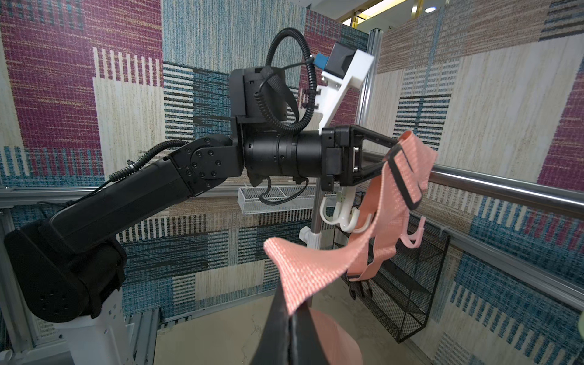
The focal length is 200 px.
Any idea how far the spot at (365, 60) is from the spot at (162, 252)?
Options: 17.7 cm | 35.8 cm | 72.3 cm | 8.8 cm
72.3 cm
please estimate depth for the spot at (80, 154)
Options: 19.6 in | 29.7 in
19.6 in
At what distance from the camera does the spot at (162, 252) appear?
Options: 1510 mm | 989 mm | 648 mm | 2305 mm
648 mm
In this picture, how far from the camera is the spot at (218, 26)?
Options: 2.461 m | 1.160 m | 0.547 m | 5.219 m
0.547 m
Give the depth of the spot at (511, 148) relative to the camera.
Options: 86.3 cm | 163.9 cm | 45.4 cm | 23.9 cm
45.4 cm
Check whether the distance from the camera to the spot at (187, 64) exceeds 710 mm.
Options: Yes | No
No
